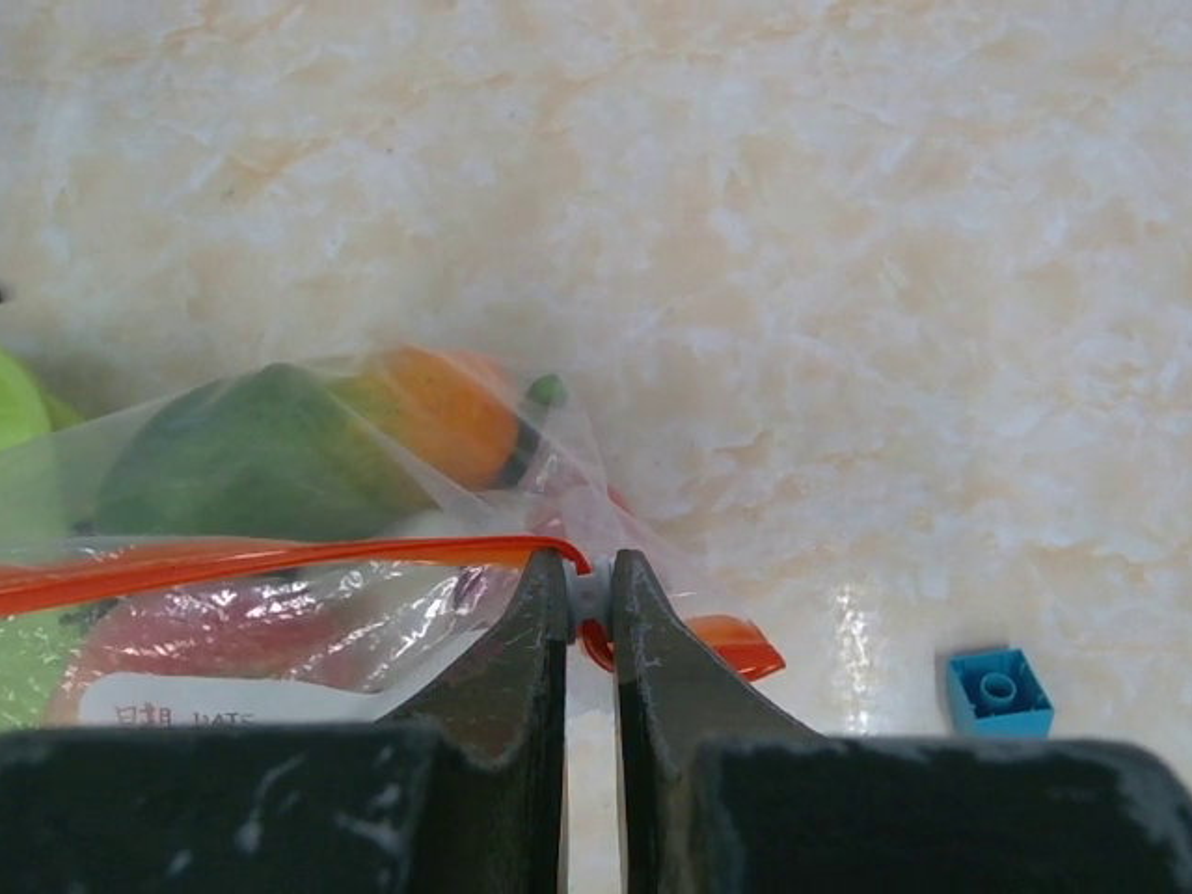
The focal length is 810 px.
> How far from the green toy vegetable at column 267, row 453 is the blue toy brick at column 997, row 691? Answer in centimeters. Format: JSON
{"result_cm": 29.7}
